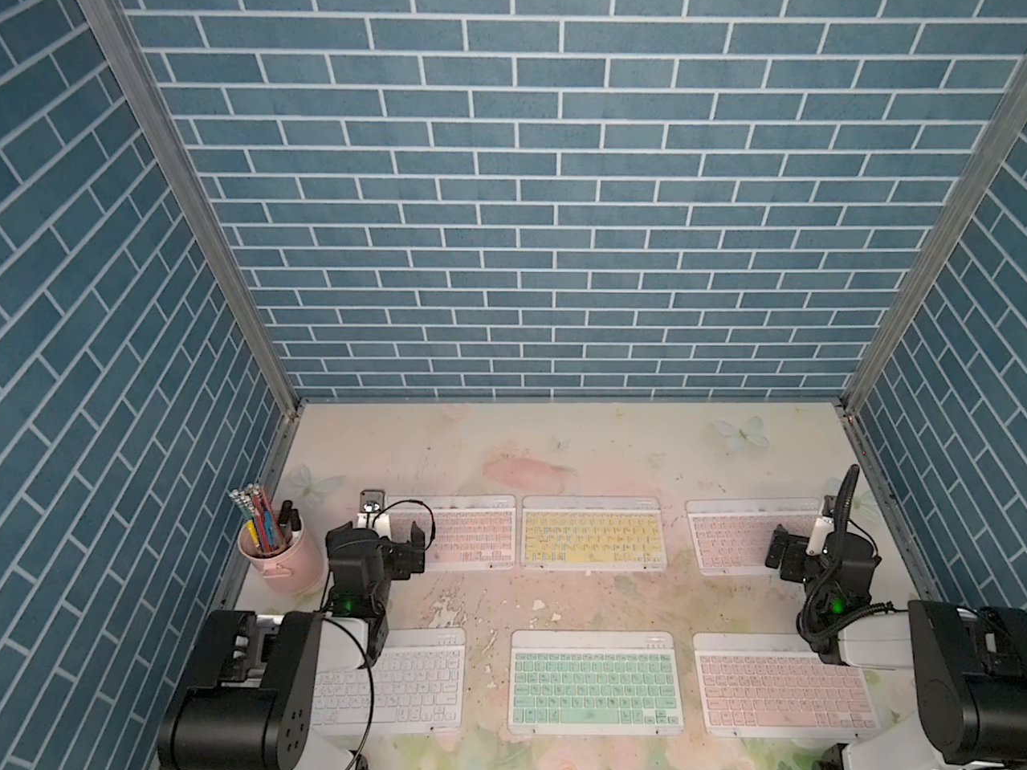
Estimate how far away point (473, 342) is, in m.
1.172
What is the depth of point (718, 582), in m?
0.975
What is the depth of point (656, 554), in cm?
100.7
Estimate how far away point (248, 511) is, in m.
0.854
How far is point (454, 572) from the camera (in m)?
0.990
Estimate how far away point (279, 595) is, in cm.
96.3
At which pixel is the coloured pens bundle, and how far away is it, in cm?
(270, 533), 88.3 cm
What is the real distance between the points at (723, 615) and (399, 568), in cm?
51.0
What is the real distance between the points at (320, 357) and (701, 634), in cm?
88.6
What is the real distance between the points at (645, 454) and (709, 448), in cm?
12.9
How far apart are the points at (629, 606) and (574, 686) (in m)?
0.158
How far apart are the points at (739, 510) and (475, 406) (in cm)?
56.8
